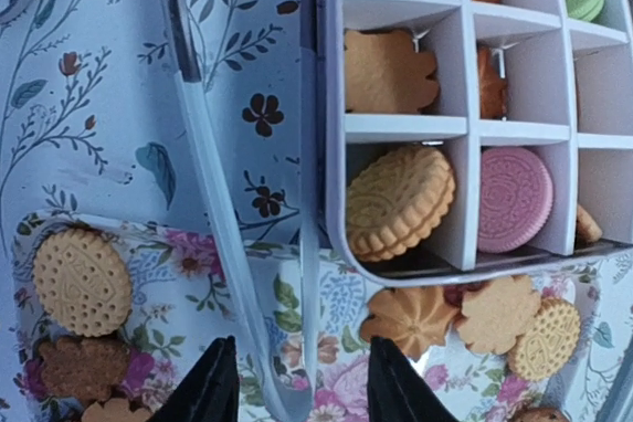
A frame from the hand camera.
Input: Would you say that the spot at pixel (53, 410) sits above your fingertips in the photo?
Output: No.
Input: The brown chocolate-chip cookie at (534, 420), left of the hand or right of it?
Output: Right.
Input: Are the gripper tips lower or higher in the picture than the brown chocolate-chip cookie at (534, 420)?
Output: Higher.
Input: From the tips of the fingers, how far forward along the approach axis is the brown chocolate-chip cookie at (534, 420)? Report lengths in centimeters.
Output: Around 1.4 centimeters.
